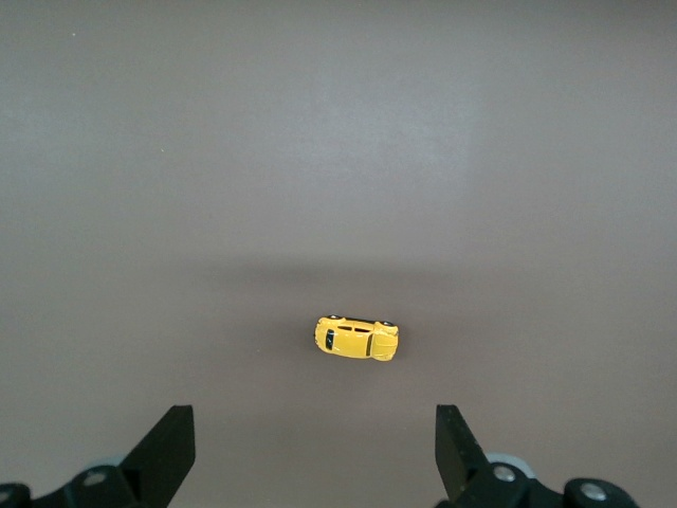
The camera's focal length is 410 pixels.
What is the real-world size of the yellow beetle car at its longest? The overall length of the yellow beetle car works out to 104mm.
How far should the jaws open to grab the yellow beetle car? In reality, the yellow beetle car is 48mm wide.
